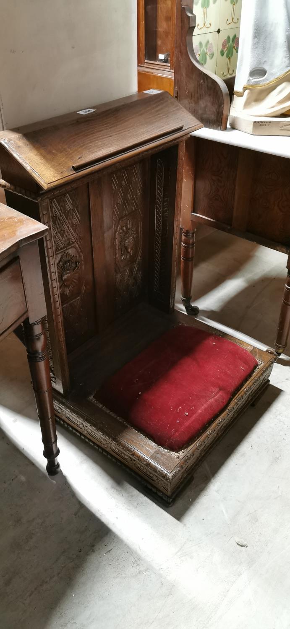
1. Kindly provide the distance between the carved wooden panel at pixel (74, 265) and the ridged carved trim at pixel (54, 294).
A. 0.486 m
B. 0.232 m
B.
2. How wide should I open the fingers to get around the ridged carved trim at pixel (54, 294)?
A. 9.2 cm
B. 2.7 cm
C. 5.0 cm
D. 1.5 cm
B.
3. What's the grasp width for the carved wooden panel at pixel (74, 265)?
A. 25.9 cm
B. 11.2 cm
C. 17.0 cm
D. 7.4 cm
B.
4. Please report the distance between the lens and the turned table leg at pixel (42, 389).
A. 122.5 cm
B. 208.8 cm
B.
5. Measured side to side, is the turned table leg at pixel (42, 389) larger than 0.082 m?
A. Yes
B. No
B.
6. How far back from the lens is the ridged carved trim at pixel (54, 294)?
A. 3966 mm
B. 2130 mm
B.
